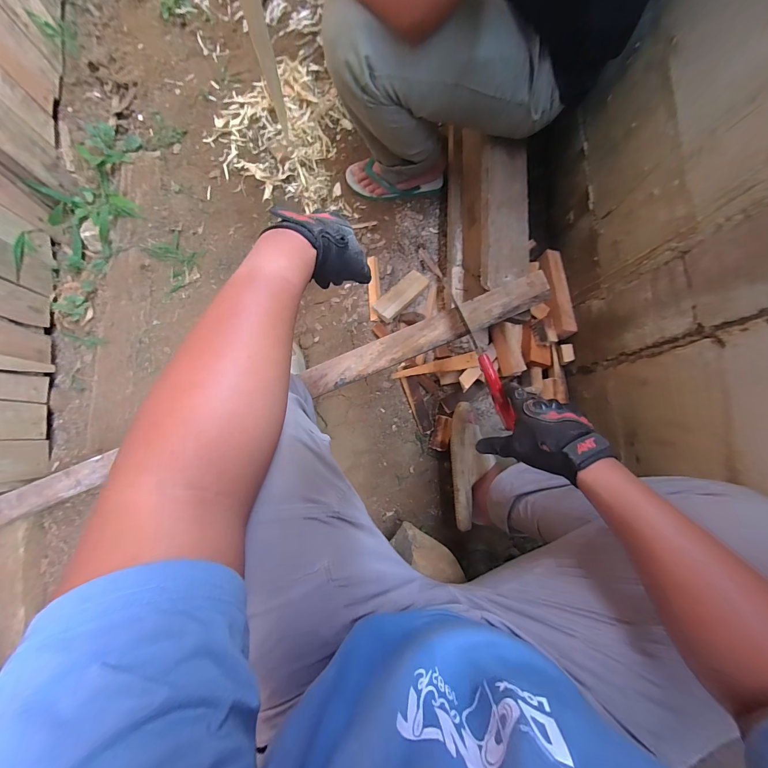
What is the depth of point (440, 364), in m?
0.796
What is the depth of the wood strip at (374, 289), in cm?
87.6
